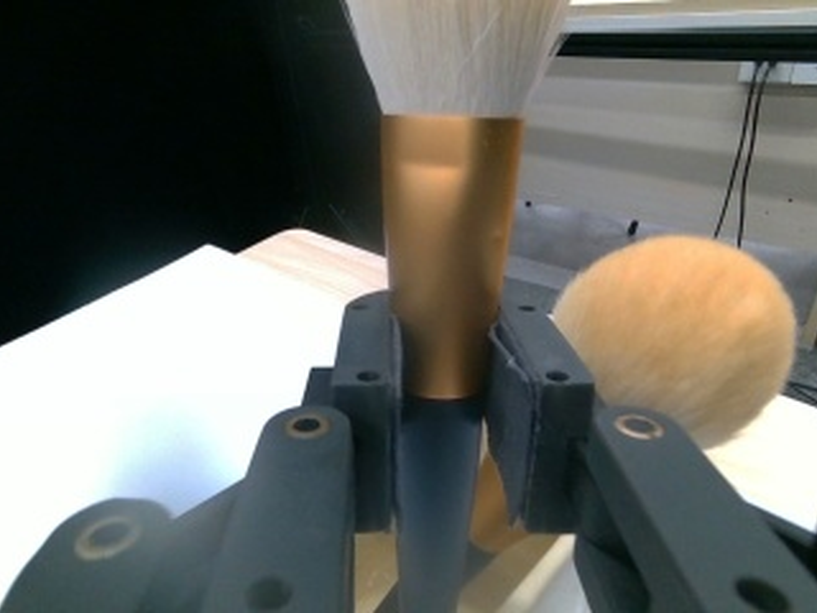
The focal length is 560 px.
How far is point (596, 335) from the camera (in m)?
0.114
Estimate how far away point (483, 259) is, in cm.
7.5
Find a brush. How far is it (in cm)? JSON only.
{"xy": [455, 54], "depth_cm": 6.4}
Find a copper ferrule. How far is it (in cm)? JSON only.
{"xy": [453, 154], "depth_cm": 6.8}
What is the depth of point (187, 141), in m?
1.324
